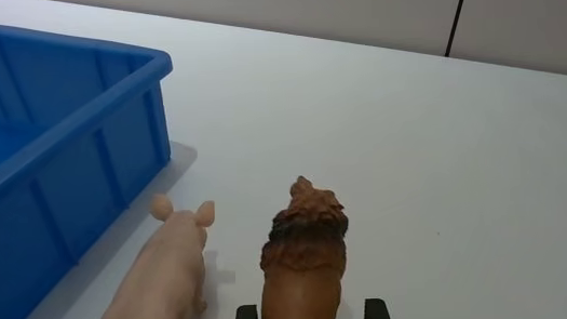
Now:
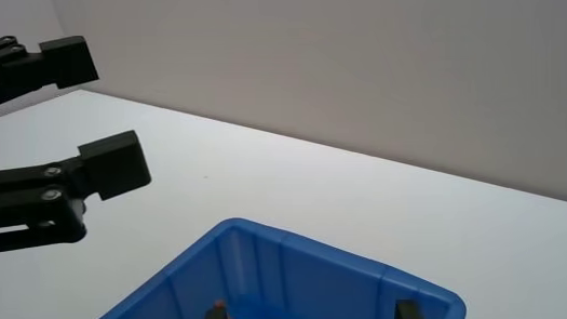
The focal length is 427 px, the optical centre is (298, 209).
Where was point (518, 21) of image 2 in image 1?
out of view
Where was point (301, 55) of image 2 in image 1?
out of view
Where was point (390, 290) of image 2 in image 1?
[107, 60]
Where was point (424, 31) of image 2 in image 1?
out of view
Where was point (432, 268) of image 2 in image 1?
[196, 88]
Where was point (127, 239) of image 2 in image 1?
out of view
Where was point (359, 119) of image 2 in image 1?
out of view
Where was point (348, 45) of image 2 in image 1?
out of view
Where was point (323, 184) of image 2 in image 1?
[99, 35]
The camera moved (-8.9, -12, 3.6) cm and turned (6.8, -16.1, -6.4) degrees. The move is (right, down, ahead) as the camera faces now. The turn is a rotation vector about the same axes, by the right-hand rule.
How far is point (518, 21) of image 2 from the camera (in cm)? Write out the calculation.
In image 1: out of view, so can't triangulate
Depth ~ 39.0 cm
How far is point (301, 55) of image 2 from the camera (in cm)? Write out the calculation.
In image 1: out of view, so can't triangulate
Depth ~ 52.5 cm
